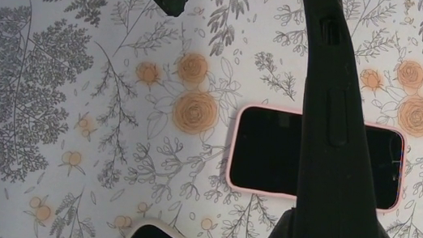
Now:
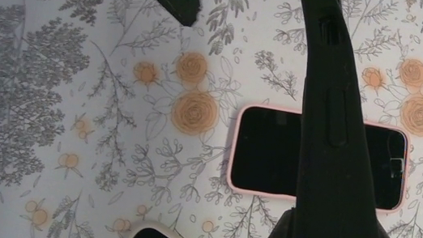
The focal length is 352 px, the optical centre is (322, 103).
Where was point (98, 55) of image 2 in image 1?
[101, 55]
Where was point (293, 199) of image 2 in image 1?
[293, 199]
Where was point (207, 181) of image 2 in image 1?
[206, 180]
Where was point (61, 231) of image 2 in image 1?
[63, 226]
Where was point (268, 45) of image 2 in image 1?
[268, 47]
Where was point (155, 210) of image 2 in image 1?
[155, 207]
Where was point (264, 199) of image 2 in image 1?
[262, 198]
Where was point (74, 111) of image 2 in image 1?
[77, 110]
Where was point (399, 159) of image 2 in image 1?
[396, 160]
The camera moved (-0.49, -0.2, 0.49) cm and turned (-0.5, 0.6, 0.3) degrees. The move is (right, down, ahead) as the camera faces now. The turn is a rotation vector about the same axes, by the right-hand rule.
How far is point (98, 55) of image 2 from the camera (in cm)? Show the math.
Match in image 1: (101, 55)
Lens distortion: small
Corrected for the turn = (101, 55) rotated by (0.5, -0.6, -0.3) degrees = (95, 53)
Disparity in x = 95 − 98 = -3 px, too small to triangulate
Depth ≈ 30.3 cm
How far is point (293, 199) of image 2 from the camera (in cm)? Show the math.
Match in image 1: (293, 199)
Lens distortion: small
Corrected for the turn = (293, 199) rotated by (0.5, -0.6, -0.3) degrees = (290, 196)
Disparity in x = 290 − 293 = -3 px, too small to triangulate
Depth ≈ 29.2 cm
